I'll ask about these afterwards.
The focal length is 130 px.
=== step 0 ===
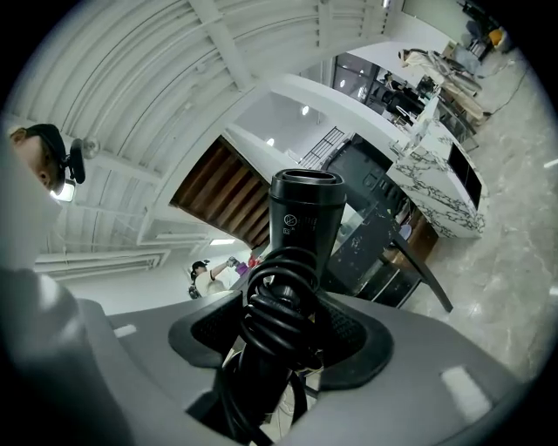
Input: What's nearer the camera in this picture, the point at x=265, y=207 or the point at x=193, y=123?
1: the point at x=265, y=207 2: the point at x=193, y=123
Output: 2
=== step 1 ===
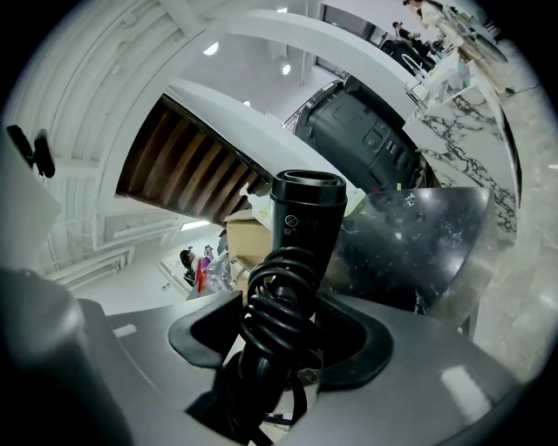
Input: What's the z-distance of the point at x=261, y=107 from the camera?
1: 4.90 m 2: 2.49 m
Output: 1
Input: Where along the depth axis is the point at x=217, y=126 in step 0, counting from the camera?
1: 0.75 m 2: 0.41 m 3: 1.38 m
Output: 3
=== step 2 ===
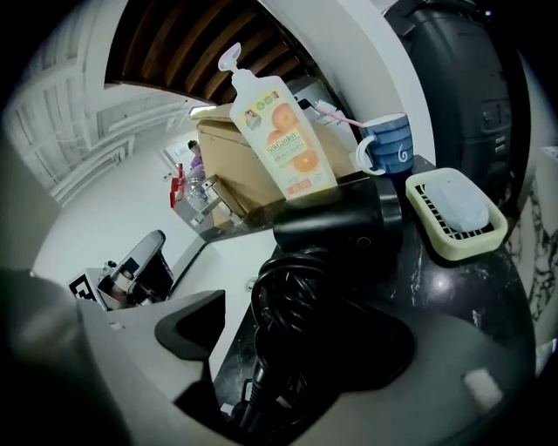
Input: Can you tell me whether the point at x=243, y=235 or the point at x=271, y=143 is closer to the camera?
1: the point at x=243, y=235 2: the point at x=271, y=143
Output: 2
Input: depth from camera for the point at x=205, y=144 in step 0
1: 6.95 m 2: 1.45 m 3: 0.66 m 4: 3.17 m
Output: 2
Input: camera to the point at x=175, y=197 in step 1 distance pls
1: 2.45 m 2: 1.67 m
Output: 2
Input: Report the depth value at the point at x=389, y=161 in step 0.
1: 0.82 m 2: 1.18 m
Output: 2
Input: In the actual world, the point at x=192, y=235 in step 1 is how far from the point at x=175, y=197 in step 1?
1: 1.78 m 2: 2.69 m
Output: 1
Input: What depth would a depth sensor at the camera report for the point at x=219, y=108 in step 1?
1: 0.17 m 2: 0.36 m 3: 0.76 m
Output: 3
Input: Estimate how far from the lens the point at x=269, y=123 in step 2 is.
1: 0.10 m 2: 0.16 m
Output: 2
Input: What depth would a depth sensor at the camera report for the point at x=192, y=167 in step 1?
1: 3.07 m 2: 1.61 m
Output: 2
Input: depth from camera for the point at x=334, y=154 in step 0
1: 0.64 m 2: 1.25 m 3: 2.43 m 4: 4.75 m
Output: 2
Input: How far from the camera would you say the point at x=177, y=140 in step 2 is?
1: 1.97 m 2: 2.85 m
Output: 1
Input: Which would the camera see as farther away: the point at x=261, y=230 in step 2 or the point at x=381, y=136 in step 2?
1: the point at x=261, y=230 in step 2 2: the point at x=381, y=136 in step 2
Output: 1
